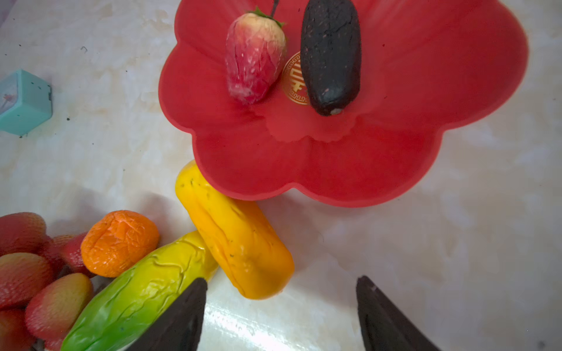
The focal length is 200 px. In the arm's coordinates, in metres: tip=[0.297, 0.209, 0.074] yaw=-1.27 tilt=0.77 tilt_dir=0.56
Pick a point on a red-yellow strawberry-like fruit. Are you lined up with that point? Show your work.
Red-yellow strawberry-like fruit: pixel (53, 310)
Spot straight below the gripper: (291, 272)
Error right in the image ≈ -0.164 m
Error up in the image ≈ -0.023 m
Image right, in the arm's axes = (cos(yaw), sin(yaw)) = (cos(-1.27), sin(-1.27)) = (0.296, -0.955)
Image up, in the arm's axes = (-sin(yaw), cos(yaw)) = (0.955, 0.296)
Move = error right · image right + error up · image up = -0.164 · (0.296, -0.955) + (-0.023) · (0.955, 0.296) = (-0.071, 0.150) m
Goal = tip + move = (0.297, 0.209) + (-0.071, 0.150) = (0.226, 0.359) m
Distance to move = √((-0.071)² + 0.150²) = 0.166 m
Lined up (within 0.02 m)? 0.166 ≥ 0.02, so no
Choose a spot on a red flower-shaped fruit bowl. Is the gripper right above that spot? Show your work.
Red flower-shaped fruit bowl: pixel (445, 51)
Spot straight below the gripper: (291, 272)
Error right in the image ≈ 0.113 m
Error up in the image ≈ 0.138 m
Image right, in the arm's axes = (cos(yaw), sin(yaw)) = (cos(-1.27), sin(-1.27)) = (0.296, -0.955)
Image up, in the arm's axes = (-sin(yaw), cos(yaw)) = (0.955, 0.296)
Move = error right · image right + error up · image up = 0.113 · (0.296, -0.955) + 0.138 · (0.955, 0.296) = (0.165, -0.067) m
Goal = tip + move = (0.297, 0.209) + (0.165, -0.067) = (0.462, 0.142) m
Distance to move = √(0.165² + (-0.067)²) = 0.178 m
Lined up (within 0.02 m)? 0.178 ≥ 0.02, so no
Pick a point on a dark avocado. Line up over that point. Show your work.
Dark avocado: pixel (330, 34)
Spot straight below the gripper: (291, 272)
Error right in the image ≈ 0.036 m
Error up in the image ≈ 0.151 m
Image right, in the arm's axes = (cos(yaw), sin(yaw)) = (cos(-1.27), sin(-1.27)) = (0.296, -0.955)
Image up, in the arm's axes = (-sin(yaw), cos(yaw)) = (0.955, 0.296)
Move = error right · image right + error up · image up = 0.036 · (0.296, -0.955) + 0.151 · (0.955, 0.296) = (0.155, 0.010) m
Goal = tip + move = (0.297, 0.209) + (0.155, 0.010) = (0.452, 0.219) m
Distance to move = √(0.155² + 0.010²) = 0.155 m
Lined up to begin with (within 0.02 m)? 0.155 ≥ 0.02, so no
